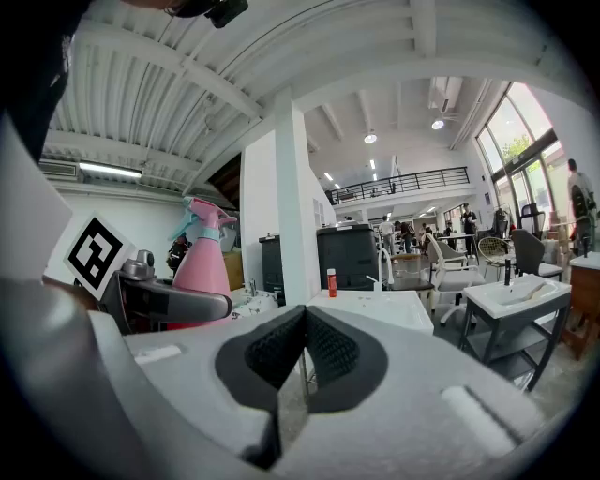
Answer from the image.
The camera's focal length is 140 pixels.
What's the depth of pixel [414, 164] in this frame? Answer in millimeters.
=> Close to 4628 mm.
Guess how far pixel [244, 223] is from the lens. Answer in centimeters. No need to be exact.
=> 169 cm.
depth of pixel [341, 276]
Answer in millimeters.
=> Around 1170 mm.
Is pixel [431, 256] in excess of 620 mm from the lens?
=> Yes.
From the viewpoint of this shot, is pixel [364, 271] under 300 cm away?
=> Yes.
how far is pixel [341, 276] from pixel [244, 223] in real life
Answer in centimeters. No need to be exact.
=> I get 129 cm.
